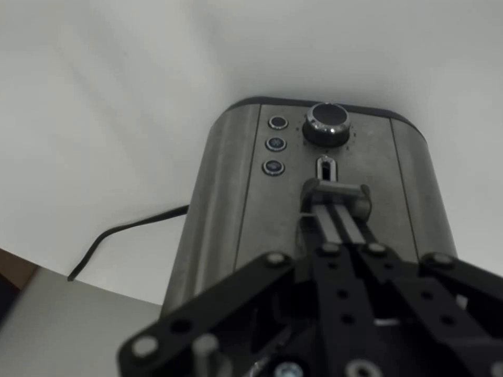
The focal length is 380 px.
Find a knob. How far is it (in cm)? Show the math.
Location: (326, 129)
Opposite edges: (304, 123), (350, 126)
Span in the image = sqrt((350 - 304)^2 + (126 - 123)^2) = 46 px
Physical span: about 2.4 cm
Depth = focal length * physical span / span in the image = 380 * 2.4 / 46 = 19.8 cm
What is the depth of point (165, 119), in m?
0.28
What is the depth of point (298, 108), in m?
0.23
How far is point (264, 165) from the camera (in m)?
0.20
